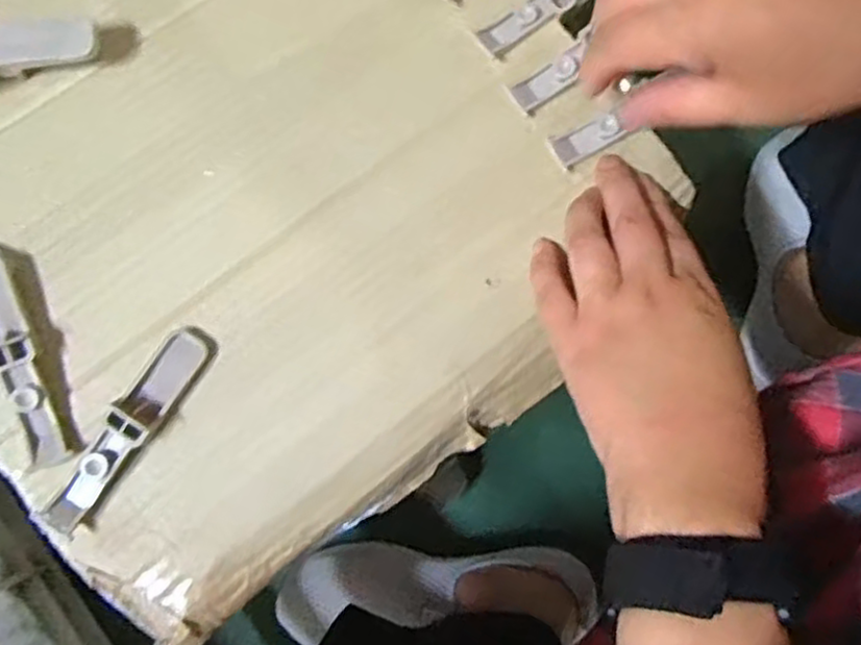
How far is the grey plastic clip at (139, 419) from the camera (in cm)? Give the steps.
Edges: (204, 332), (48, 527)
Physical size ≈ 11.1 cm
Size in pixels = √((204 − 48)² + (527 − 332)²) = 250 px
Focal length ≈ 730 px
Depth = focal length × physical size ÷ size in pixels = 730 × 11.1 ÷ 250 = 32.4 cm
